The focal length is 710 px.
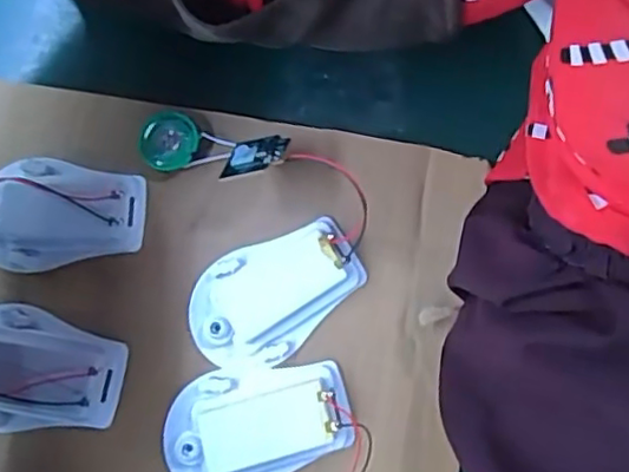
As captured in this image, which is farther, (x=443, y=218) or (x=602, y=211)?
(x=443, y=218)

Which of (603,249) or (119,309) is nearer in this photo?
(603,249)

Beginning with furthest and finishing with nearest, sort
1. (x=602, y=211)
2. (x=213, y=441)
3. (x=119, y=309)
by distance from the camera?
1. (x=119, y=309)
2. (x=213, y=441)
3. (x=602, y=211)

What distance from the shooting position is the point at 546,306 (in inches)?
10.17

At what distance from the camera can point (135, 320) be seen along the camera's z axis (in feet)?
1.13

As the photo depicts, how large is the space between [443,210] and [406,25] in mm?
92

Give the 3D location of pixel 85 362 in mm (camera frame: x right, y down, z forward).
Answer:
(-100, 54, 329)

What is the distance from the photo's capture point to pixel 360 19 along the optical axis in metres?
0.28

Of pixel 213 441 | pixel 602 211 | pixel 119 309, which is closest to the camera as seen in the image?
pixel 602 211

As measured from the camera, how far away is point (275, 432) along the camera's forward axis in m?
0.31

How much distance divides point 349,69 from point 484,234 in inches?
4.61

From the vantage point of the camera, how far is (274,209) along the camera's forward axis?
0.34 metres

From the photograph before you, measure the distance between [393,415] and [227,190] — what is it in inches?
5.09

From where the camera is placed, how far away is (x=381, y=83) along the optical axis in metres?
0.35

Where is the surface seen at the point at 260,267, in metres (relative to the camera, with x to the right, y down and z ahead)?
(-0.025, 0.013, 0.334)

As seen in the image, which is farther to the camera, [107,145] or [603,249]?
[107,145]

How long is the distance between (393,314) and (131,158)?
14.8 centimetres

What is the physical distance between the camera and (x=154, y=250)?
0.35 meters

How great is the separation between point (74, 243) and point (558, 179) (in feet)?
0.72

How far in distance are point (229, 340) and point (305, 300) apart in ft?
0.13

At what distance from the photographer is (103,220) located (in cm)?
33.1

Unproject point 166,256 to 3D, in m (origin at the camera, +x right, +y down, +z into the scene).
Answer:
(-0.069, 0.008, 0.344)

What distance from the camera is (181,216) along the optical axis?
0.34m
